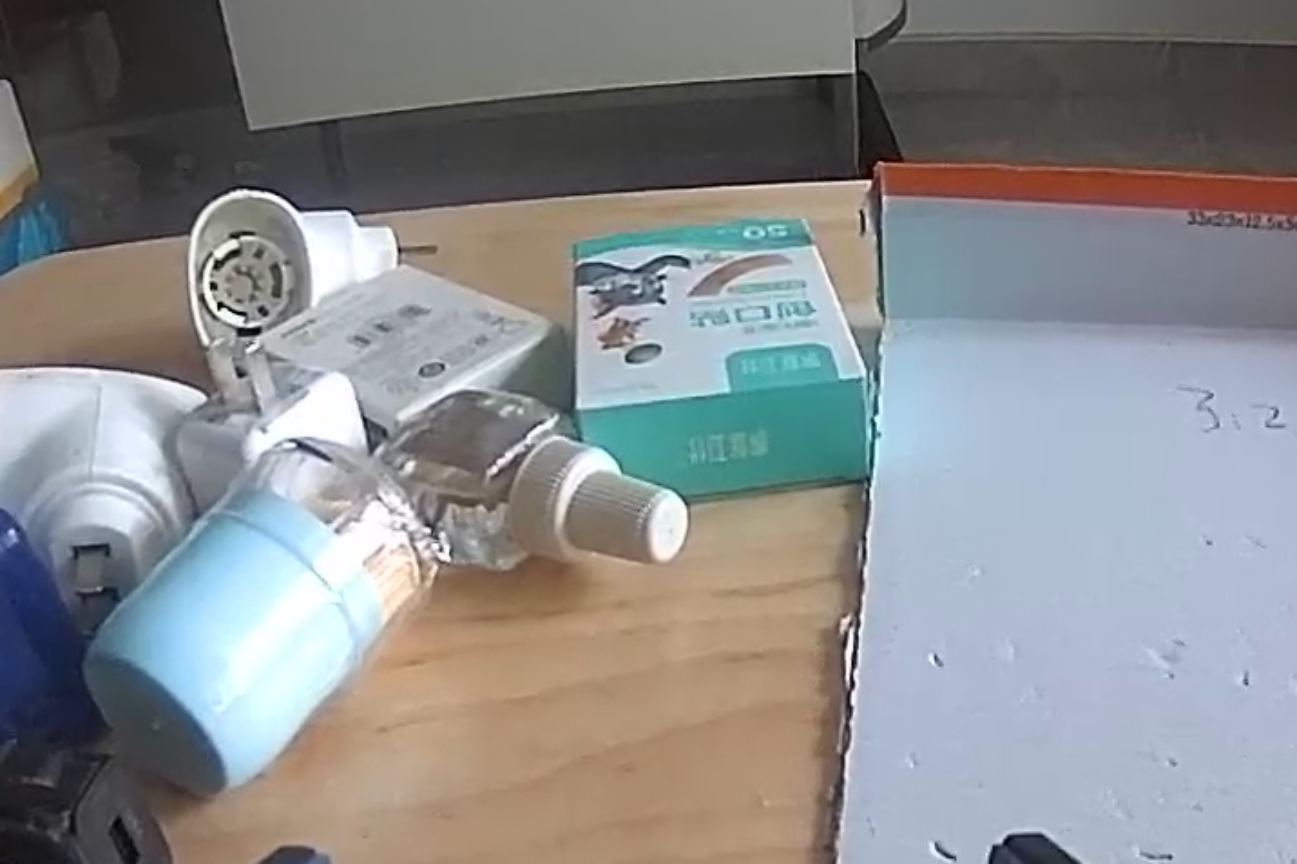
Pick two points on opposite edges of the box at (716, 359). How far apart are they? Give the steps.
True size: about 7.0 cm
Edge pixels: (577, 374), (856, 345)
Size in pixels = sqrt((856 - 577)^2 + (374 - 345)^2) = 281 px
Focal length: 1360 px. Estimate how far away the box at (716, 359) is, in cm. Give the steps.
Depth = focal length * true size / size in pixels = 1360 * 7.0 / 281 = 33.9 cm
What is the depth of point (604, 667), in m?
0.290
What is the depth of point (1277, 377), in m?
0.362
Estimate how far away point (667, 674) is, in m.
0.285
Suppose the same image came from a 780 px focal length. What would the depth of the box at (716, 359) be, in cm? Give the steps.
Depth = focal length * true size / size in pixels = 780 * 7.0 / 281 = 19.4 cm
